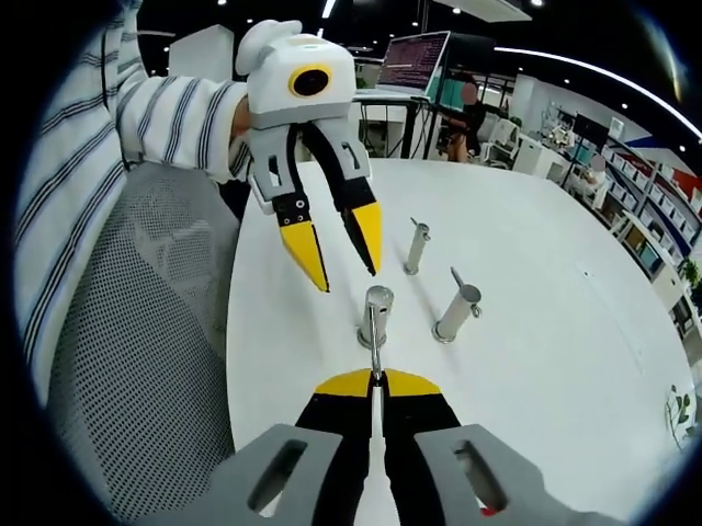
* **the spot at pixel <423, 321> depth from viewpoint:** 8.8 inches
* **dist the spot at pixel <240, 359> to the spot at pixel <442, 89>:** 77.1 inches
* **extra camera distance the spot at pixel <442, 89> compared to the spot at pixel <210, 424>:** 46.0 inches
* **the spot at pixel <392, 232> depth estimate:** 12.7 inches
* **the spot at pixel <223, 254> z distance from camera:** 10.7 inches
